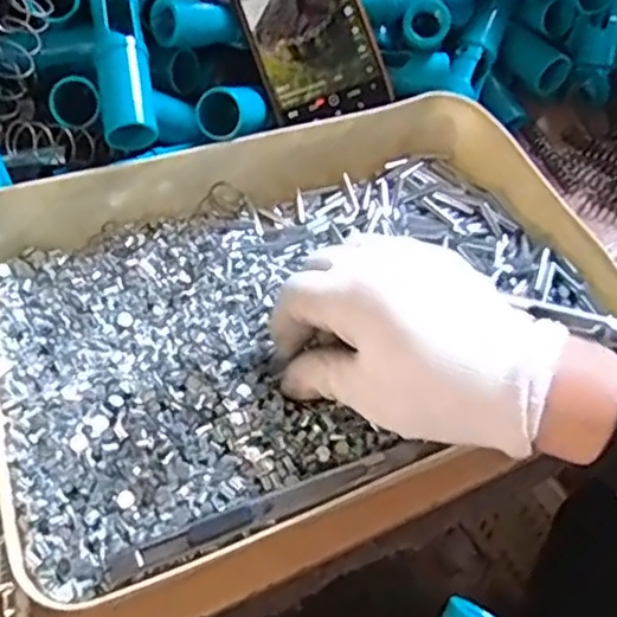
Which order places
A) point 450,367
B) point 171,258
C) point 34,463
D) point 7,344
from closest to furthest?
point 450,367
point 34,463
point 7,344
point 171,258

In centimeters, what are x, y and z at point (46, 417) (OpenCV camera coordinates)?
(-12.2, 5.0, 34.4)

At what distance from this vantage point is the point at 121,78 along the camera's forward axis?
40.9cm

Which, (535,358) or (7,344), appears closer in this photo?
(535,358)

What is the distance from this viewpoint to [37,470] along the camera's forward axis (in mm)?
331

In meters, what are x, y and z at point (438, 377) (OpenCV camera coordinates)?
(0.052, 0.027, 0.302)

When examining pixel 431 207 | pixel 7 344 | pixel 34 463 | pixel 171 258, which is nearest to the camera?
pixel 34 463

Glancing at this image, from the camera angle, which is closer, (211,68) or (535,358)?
(535,358)

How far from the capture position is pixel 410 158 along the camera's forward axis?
1.662 feet

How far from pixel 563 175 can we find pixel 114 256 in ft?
1.021

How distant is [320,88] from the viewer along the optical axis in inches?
18.03

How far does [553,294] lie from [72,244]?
10.82 inches

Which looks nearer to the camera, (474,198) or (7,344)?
(7,344)

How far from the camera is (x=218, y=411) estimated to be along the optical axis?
13.76 inches

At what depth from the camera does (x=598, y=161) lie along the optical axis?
52.3cm

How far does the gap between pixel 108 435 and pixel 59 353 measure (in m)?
0.060

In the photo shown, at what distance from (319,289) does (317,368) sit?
4.1 cm

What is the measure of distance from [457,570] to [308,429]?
2.140 feet

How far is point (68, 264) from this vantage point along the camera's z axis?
1.391 feet

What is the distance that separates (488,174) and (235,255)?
17.3 cm

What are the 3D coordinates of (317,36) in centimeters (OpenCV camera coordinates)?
(0.6, -17.0, 45.4)

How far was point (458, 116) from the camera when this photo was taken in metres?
0.492

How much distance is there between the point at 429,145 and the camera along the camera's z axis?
506 millimetres
